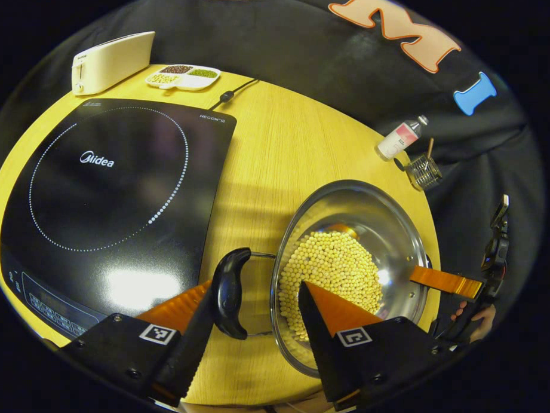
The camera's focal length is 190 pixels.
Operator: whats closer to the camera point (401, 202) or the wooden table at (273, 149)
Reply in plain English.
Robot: The wooden table at (273, 149), it seems.
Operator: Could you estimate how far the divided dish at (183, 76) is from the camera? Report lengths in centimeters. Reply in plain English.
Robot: It's about 28.8 cm away.
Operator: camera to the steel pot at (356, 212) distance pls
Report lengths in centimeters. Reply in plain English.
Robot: It's 24.5 cm away.
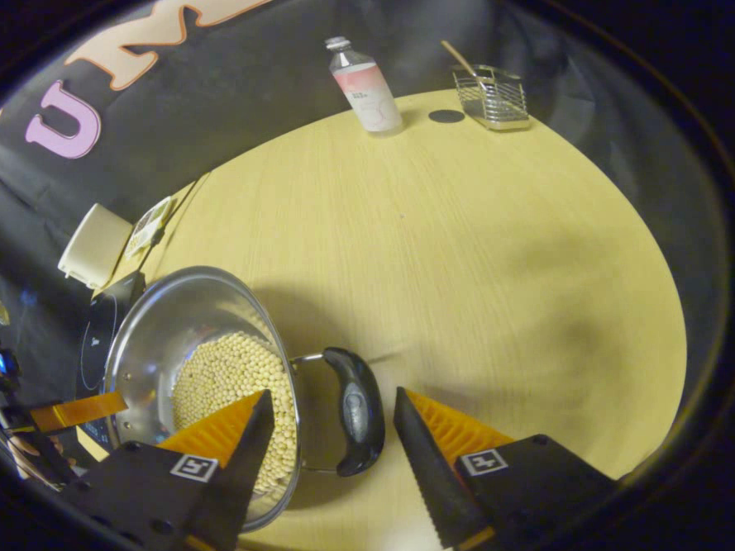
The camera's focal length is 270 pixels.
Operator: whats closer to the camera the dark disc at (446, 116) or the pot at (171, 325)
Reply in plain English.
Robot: The pot, it seems.
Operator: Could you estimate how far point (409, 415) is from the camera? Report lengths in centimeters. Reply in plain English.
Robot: It's about 11.5 cm away.
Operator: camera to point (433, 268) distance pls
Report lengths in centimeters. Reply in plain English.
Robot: It's 21.3 cm away.
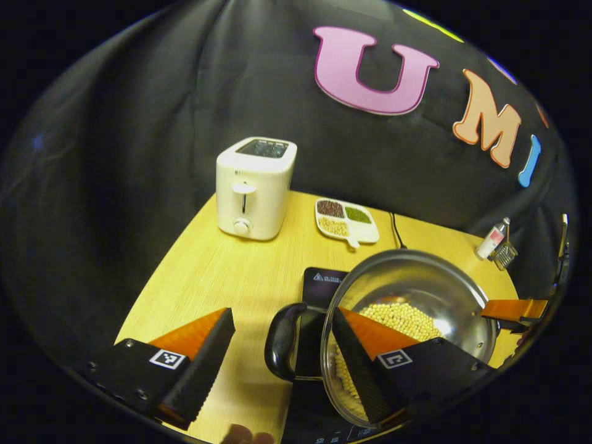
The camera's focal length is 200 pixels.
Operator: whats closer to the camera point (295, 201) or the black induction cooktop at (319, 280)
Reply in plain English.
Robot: The black induction cooktop at (319, 280), it seems.
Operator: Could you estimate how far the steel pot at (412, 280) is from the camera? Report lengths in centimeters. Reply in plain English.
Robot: It's about 22.8 cm away.
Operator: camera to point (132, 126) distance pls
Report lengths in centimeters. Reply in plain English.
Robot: It's 25.2 cm away.
